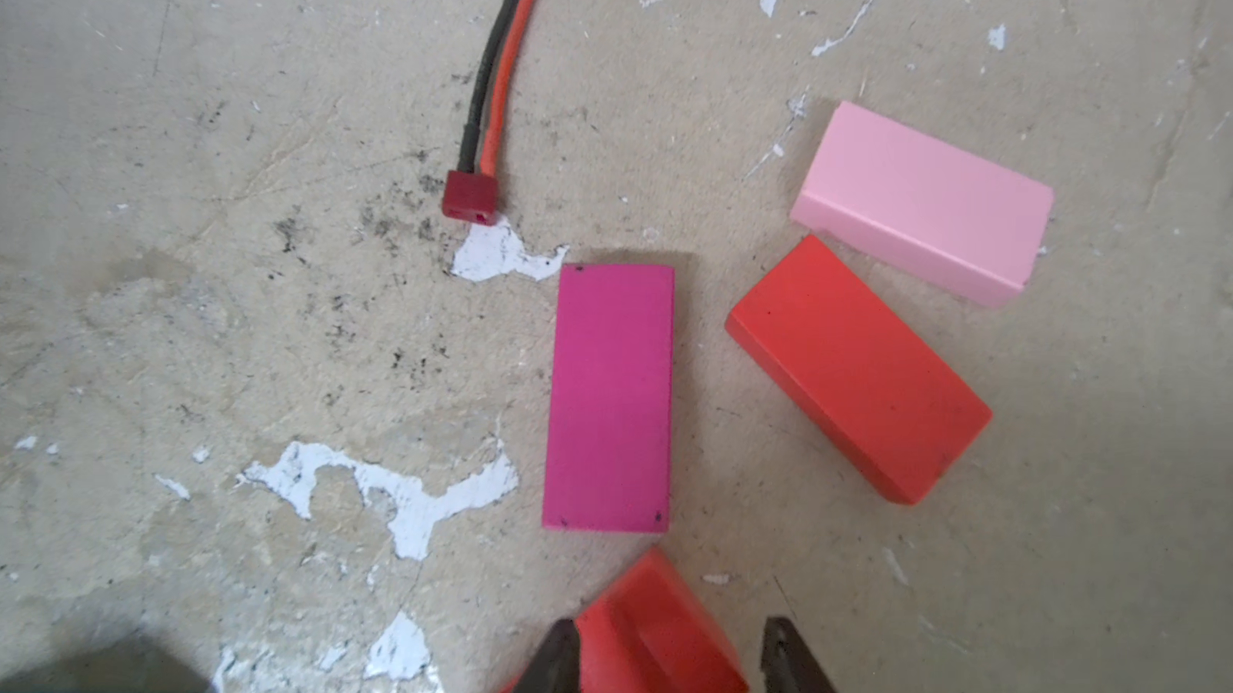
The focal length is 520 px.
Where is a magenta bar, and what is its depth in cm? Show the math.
Pixel: (607, 478)
Opposite edges: (605, 530), (613, 264)
Size in pixels = √((613 − 605)² + (530 − 264)²) = 266 px
True size ≈ 5.9 cm
Depth = focal length × true size ÷ size in pixels = 520 × 5.9 ÷ 266 = 11.5 cm
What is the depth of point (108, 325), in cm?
14.1
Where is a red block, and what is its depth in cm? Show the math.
Pixel: (868, 381)
Opposite edges: (811, 418), (904, 325)
Size in pixels = √((904 − 811)² + (418 − 325)²) = 132 px
True size ≈ 3.1 cm
Depth = focal length × true size ÷ size in pixels = 520 × 3.1 ÷ 132 = 12.2 cm
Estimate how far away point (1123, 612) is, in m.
0.126
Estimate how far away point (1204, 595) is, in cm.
12.7
